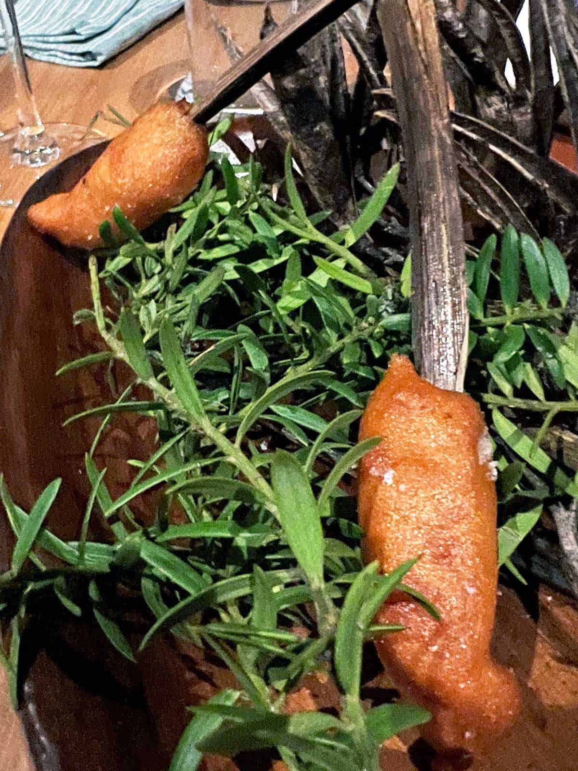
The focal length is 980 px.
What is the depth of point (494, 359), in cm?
28.9
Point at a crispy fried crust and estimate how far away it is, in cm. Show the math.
Position in the image: (451, 547)
Endpoints: (404, 358), (469, 750)
Size in pixels = sqrt((469 - 404)^2 + (750 - 358)^2) = 397 px
Actual size ≈ 9.7 cm
Depth = focal length * actual size / size in pixels = 980 * 9.7 / 397 = 23.9 cm
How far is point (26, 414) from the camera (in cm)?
30.8
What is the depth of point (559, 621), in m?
0.284
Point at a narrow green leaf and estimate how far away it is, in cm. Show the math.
Position in the image: (361, 620)
Endpoints: (341, 686), (377, 563)
Size in pixels = sqrt((377 - 341)^2 + (686 - 563)^2) = 128 px
Actual size ≈ 2.7 cm
Depth = focal length * actual size / size in pixels = 980 * 2.7 / 128 = 20.7 cm
